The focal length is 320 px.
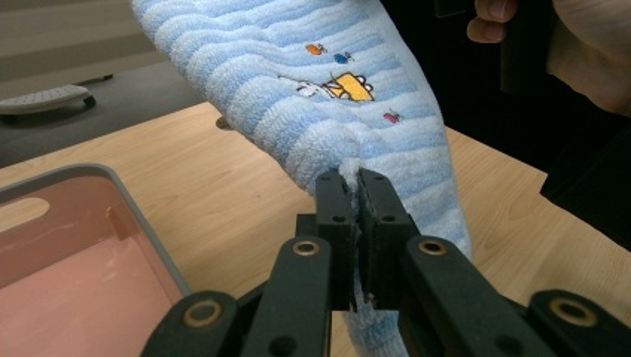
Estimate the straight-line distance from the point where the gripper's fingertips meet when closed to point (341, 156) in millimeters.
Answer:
15

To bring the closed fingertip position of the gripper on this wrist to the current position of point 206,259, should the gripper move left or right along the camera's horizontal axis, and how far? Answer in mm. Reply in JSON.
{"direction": "left", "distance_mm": 116}

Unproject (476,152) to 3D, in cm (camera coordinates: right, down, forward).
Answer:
(22.8, -3.7, 45.6)

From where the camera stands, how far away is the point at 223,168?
41.5 centimetres

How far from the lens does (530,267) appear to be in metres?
0.314

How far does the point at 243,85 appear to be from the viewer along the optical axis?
132mm

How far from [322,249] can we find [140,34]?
58.51 inches

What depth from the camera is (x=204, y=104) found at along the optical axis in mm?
541

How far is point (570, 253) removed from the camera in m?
0.327

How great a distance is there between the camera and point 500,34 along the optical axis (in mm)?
192

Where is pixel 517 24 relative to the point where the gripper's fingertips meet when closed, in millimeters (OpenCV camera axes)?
(106, -96, 70)

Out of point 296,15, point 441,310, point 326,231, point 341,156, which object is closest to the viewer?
point 441,310

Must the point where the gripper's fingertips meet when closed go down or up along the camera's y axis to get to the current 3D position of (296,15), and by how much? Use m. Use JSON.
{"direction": "up", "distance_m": 0.102}

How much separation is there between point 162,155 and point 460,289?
17.51 inches

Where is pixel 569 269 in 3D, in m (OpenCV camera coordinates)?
(0.246, 0.089, 0.311)

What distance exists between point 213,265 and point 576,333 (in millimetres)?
298

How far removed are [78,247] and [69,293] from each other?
0.046 metres

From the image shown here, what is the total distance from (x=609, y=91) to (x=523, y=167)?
0.289m

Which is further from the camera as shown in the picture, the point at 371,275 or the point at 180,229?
the point at 180,229

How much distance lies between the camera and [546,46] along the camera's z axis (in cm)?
18.8

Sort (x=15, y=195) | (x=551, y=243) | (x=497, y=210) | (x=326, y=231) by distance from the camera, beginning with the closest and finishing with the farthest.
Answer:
(x=326, y=231)
(x=15, y=195)
(x=551, y=243)
(x=497, y=210)

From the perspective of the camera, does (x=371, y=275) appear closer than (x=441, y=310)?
No

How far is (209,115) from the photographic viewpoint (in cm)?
51.6

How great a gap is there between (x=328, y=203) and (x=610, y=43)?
16.4 cm

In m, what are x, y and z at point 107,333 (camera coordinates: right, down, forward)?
(-0.165, 0.123, 0.254)

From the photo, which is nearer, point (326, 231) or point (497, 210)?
point (326, 231)

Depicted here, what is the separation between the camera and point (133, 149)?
0.441 metres
